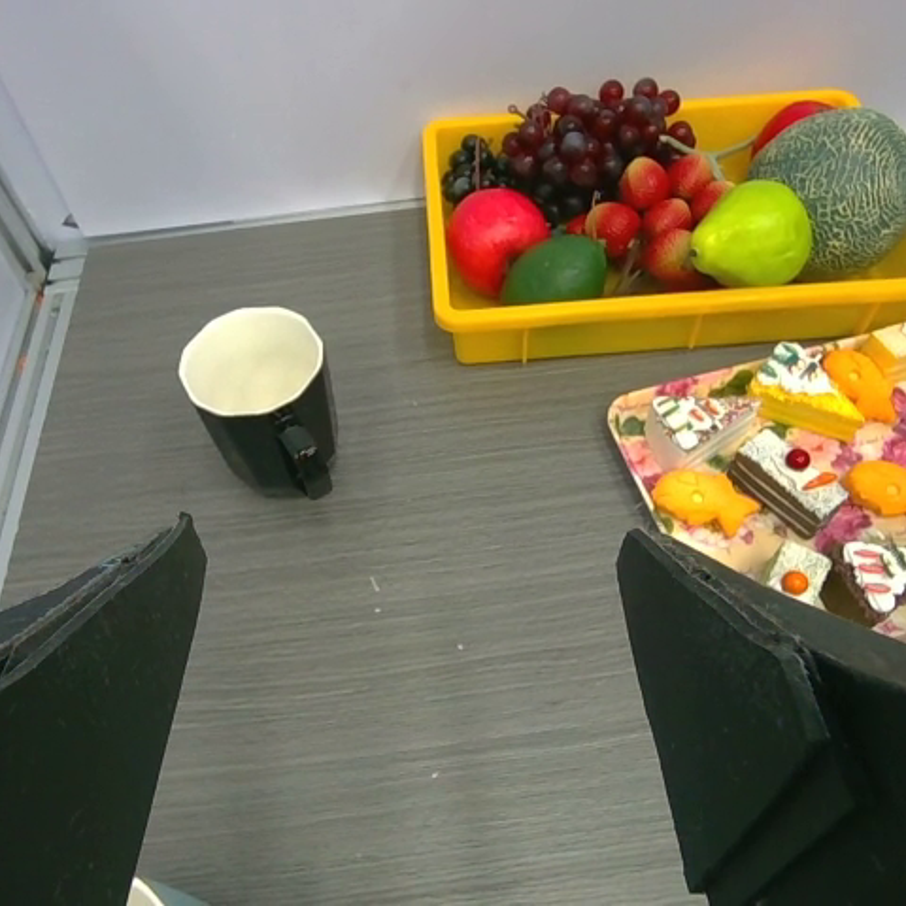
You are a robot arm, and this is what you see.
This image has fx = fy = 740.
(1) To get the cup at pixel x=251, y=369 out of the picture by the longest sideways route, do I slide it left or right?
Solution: right
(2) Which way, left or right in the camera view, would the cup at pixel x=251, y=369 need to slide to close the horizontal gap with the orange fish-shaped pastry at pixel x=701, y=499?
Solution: right
